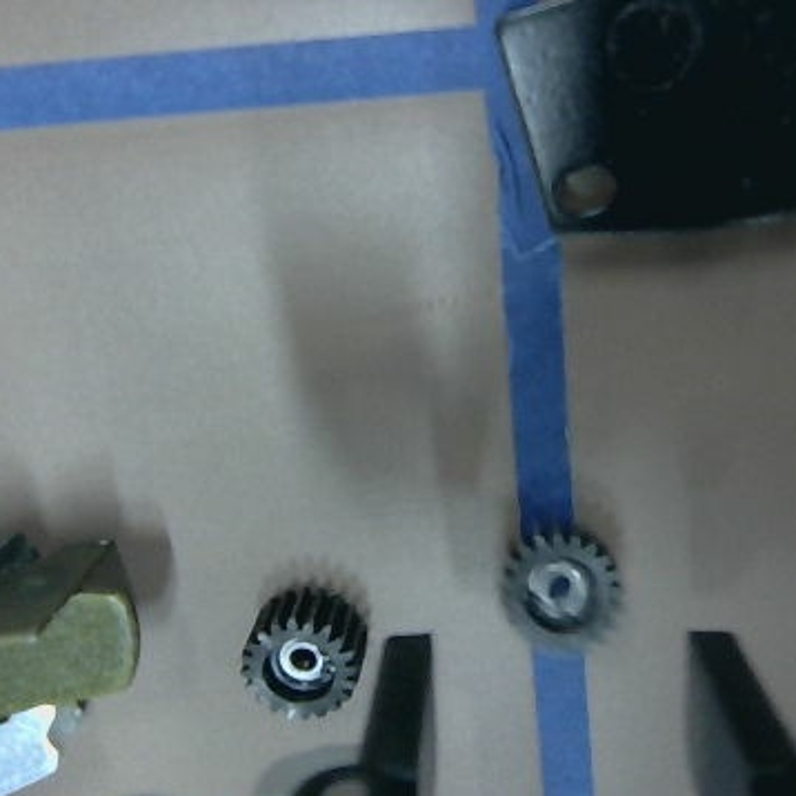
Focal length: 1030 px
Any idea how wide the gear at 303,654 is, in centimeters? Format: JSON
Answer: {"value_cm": 2.1}
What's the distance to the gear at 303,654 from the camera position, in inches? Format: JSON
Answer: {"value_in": 7.5}
